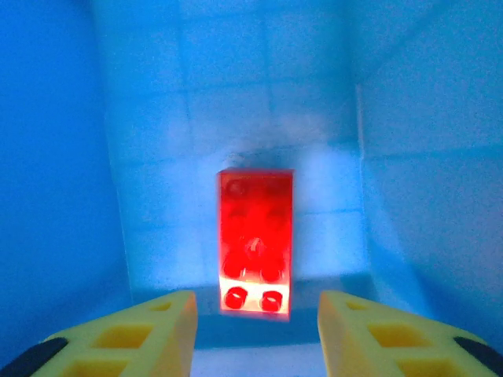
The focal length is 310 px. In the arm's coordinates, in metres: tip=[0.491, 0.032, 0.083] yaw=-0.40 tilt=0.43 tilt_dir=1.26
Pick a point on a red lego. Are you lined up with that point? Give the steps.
Red lego: pixel (255, 208)
Where the gripper would land: (260, 268)
Gap right in the picture ~ -0.001 m
Gap up in the picture ~ 0.026 m
Picture right, in the arm's axes = (cos(yaw), sin(yaw)) = (cos(-0.40), sin(-0.40)) = (0.921, -0.389)
Picture up, in the arm's axes = (-sin(yaw), cos(yaw)) = (0.389, 0.921)
Move = gap right * picture right + gap up * picture up = -0.001 * (0.921, -0.389) + 0.026 * (0.389, 0.921) = (0.009, 0.024) m
Target = tip + move = (0.491, 0.032) + (0.009, 0.024) = (0.500, 0.056) m
Distance to move = sqrt(0.009**2 + 0.024**2) = 0.026 m
Lined up (within 0.02 m)? 0.026 >= 0.02, so no
